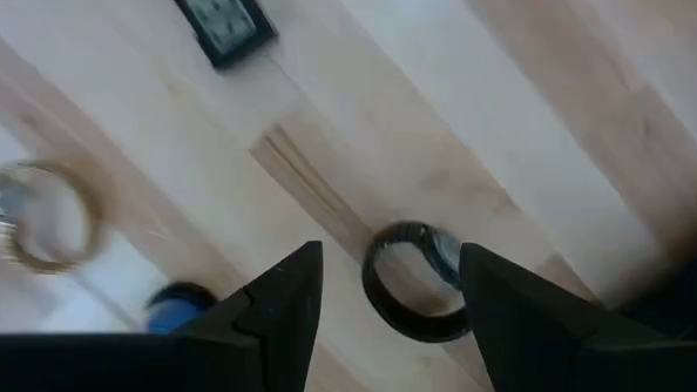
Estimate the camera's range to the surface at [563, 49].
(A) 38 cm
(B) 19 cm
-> (B) 19 cm
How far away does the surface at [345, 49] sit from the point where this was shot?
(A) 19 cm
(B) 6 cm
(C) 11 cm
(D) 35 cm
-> (A) 19 cm
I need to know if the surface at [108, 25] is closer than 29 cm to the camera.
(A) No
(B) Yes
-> (B) Yes
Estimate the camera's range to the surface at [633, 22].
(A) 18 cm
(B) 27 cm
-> (A) 18 cm
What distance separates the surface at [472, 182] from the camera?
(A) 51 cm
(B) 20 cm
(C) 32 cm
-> (B) 20 cm
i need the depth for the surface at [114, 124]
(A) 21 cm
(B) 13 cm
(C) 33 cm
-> (A) 21 cm
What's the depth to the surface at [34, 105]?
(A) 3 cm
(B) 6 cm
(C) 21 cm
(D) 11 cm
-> (C) 21 cm
